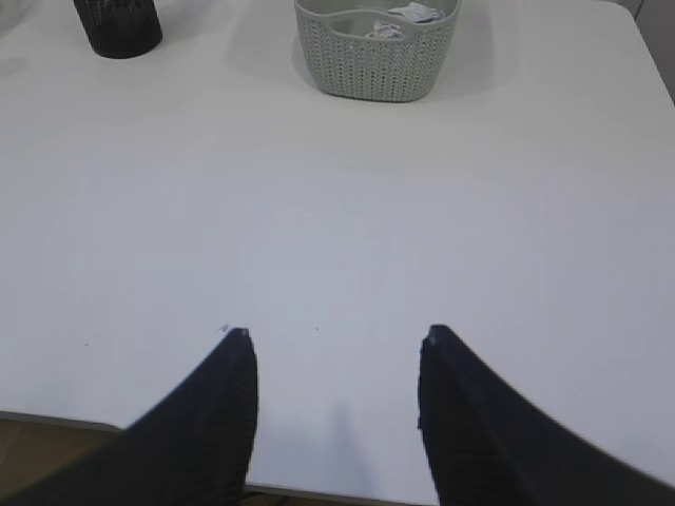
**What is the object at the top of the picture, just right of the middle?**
It is a grey-green woven-style basket with some crumpled white material in it.

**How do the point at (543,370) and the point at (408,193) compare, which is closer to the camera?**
Depth-wise, of the point at (543,370) and the point at (408,193), the nearer is the point at (543,370).

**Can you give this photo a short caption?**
Gripper over a mostly empty white table

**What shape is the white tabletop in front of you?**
Rectangular

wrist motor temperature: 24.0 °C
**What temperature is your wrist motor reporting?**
My wrist motor is reporting 24.0 °C.

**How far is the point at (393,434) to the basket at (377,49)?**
As the crow flies, the point at (393,434) to the basket at (377,49) is 32.6 cm.

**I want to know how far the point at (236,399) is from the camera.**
The depth at the point at (236,399) is 9.8 cm.

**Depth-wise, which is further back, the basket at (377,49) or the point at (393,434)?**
Of the two, the basket at (377,49) and the point at (393,434), the farther is the basket at (377,49).

